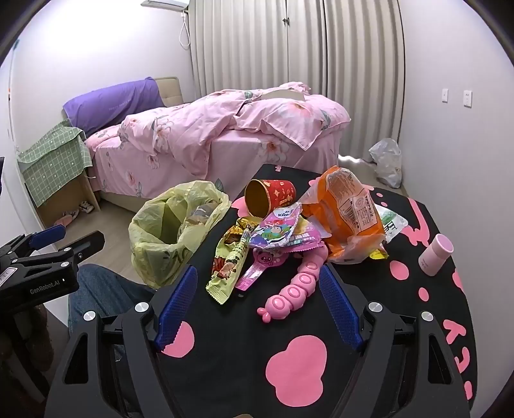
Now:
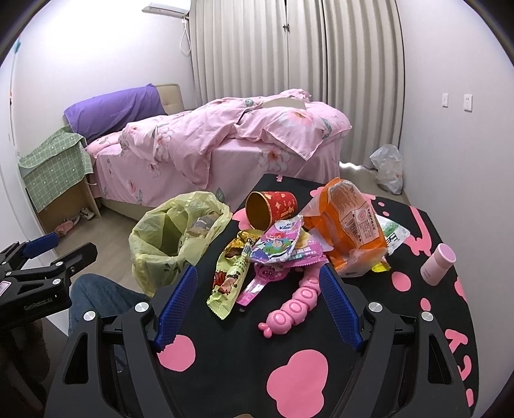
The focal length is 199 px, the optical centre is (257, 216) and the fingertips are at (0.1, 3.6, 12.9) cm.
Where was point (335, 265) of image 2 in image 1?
[333, 253]
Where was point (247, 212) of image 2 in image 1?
[246, 200]
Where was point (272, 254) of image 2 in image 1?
[271, 239]
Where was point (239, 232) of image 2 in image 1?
[238, 219]
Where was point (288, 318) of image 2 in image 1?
[287, 303]
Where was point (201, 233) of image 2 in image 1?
[200, 221]
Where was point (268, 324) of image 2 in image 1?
[267, 309]
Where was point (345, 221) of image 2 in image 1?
[343, 208]
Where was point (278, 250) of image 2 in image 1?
[277, 235]
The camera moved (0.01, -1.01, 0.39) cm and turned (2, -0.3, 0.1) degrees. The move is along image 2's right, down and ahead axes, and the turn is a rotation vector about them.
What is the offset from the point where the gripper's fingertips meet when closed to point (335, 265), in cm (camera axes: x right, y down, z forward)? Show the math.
Match in image 1: (333, 253)
Lens distortion: small
Without the rotation = (333, 253) rotated by (-2, 0.3, -0.1) degrees = (335, 260)
Shift in y = 260 - 265 = -5 px, too small to triangulate
Estimated depth ~ 28.1 cm
Right of the camera ~ 11.9 cm
Down from the camera ~ 7.6 cm
From the fingertips = (right, down, depth) - fingertips = (11.9, 7.6, 28.1) - (0.1, 3.6, 12.9) = (11.8, 4.0, 15.2) cm
Would closing now pinch that exact spot? no
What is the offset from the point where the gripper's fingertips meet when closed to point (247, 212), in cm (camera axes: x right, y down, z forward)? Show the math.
Match in image 1: (246, 200)
Lens distortion: small
Without the rotation = (246, 200) rotated by (-2, 0.3, -0.1) degrees = (247, 207)
Shift in y = 207 - 212 = -5 px, too small to triangulate
Estimated depth ~ 37.2 cm
Right of the camera ~ -1.8 cm
Down from the camera ~ -0.6 cm
From the fingertips = (right, down, depth) - fingertips = (-1.8, -0.6, 37.2) - (0.1, 3.6, 12.9) = (-1.9, -4.2, 24.3) cm
Would closing now pinch that exact spot? no
